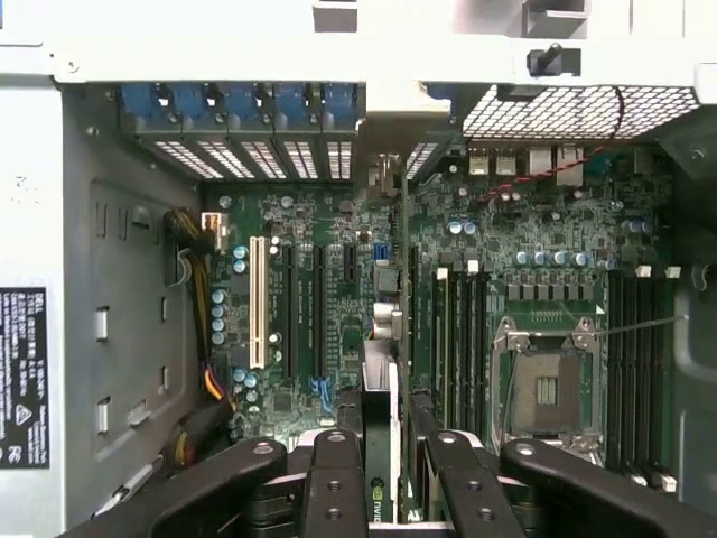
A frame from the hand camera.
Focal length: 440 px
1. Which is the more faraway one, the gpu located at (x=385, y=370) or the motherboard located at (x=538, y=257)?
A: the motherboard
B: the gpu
A
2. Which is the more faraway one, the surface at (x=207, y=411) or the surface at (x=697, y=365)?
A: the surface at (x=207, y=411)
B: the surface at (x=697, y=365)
B
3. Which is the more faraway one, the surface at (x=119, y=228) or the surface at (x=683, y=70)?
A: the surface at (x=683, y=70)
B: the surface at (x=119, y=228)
B
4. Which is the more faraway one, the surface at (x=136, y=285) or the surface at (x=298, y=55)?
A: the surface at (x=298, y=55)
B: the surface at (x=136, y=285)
B
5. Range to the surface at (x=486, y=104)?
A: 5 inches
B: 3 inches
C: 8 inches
C
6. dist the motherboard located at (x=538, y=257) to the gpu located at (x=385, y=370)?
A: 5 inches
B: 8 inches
B
